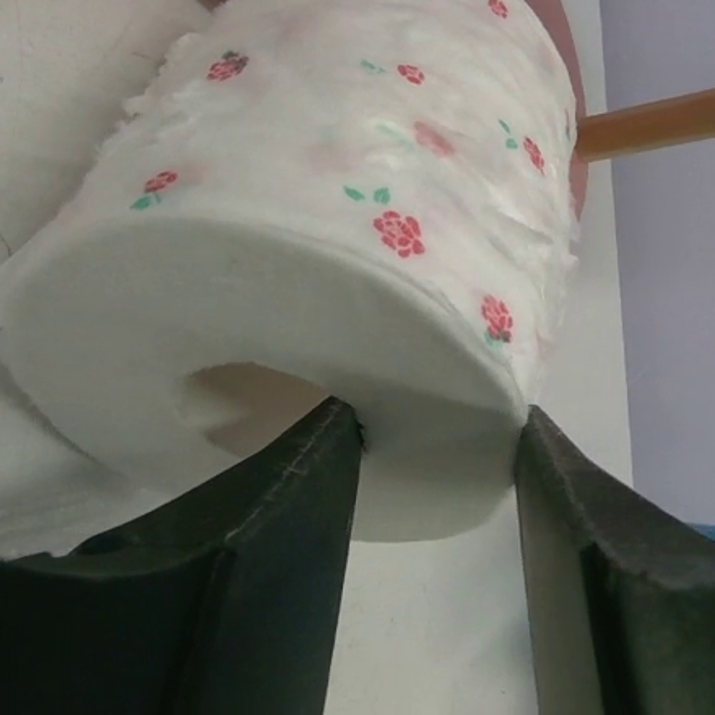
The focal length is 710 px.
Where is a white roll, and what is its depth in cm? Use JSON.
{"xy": [317, 223], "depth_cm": 10.6}
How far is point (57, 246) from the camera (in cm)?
11.1
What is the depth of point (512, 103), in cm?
15.1
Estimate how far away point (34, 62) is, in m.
0.170
